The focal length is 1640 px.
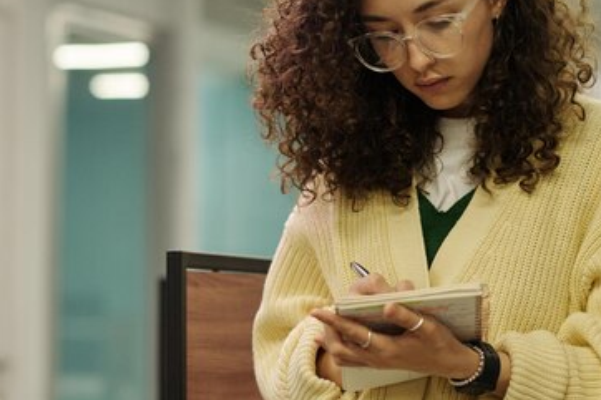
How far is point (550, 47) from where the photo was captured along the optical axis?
1.72m

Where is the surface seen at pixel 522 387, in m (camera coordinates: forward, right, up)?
(1.58, 0.21, -0.18)

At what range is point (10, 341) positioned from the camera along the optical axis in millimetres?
6396

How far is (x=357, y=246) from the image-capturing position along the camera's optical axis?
5.72 ft

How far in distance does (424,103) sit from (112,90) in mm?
5658

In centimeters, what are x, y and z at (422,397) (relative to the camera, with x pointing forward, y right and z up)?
(168, 12, -20)

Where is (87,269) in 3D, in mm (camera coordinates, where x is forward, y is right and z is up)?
(7128, -930, -305)

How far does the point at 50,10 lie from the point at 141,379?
5.94 feet

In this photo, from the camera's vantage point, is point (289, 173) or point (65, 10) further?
point (65, 10)

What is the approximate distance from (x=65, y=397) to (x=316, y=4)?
5408mm

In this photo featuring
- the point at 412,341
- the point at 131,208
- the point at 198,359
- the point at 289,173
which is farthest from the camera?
the point at 131,208

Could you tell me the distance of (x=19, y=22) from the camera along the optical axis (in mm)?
6489

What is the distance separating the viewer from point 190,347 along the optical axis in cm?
217

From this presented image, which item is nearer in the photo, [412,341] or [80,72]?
[412,341]

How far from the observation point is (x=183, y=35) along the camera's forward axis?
7.60 m

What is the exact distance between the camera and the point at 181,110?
7.57 m

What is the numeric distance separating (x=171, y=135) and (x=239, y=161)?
3.60ft

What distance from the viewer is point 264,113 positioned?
1841 mm

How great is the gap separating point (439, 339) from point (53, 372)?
530 cm

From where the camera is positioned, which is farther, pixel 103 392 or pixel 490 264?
pixel 103 392

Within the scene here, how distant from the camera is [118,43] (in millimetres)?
7337

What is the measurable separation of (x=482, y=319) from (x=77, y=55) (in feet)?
18.5

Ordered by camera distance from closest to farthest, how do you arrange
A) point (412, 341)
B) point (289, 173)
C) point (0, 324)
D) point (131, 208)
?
1. point (412, 341)
2. point (289, 173)
3. point (0, 324)
4. point (131, 208)
